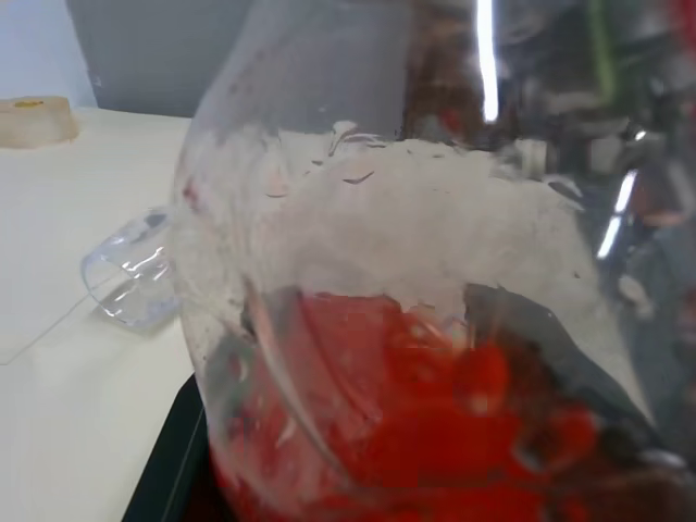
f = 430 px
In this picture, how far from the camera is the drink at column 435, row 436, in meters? 0.098 meters
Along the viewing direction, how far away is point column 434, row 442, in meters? 0.097 meters
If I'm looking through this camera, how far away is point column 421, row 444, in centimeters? 9.6 centimeters
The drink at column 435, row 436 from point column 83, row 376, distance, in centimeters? 24.7 centimeters
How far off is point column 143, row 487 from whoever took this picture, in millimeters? 63 millimeters
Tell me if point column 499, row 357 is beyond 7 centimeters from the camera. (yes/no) Yes
